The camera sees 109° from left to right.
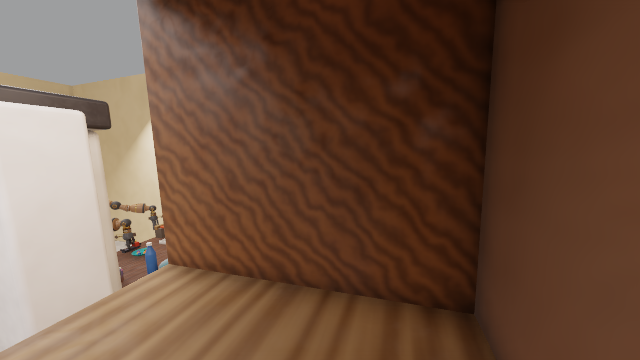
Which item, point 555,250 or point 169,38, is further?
point 169,38

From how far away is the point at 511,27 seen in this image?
0.600 feet

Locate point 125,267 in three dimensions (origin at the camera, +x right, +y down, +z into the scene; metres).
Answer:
(-1.533, 0.690, 1.805)

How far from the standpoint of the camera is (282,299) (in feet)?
0.941

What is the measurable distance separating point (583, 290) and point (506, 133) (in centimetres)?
12.3

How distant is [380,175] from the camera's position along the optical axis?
10.34 inches

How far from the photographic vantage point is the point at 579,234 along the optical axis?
0.373ft

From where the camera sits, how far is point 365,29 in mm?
247

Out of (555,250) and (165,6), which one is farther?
(165,6)

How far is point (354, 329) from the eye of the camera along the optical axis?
0.776ft

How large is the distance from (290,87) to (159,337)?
30.5 cm

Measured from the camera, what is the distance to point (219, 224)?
342 mm

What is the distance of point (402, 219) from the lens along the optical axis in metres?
0.262

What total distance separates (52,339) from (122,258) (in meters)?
2.293

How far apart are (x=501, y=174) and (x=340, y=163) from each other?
153mm

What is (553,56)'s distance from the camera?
134 mm

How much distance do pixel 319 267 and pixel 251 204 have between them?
0.126m

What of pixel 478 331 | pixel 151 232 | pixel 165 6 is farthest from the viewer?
pixel 151 232

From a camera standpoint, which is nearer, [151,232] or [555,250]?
[555,250]

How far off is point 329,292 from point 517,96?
28.0 cm

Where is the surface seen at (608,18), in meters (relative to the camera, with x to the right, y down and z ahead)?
(0.126, -0.071, 0.100)

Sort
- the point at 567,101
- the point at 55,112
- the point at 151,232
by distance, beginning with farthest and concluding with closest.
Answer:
the point at 151,232
the point at 55,112
the point at 567,101

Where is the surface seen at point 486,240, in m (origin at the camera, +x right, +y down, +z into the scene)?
(0.163, 0.059, 0.224)
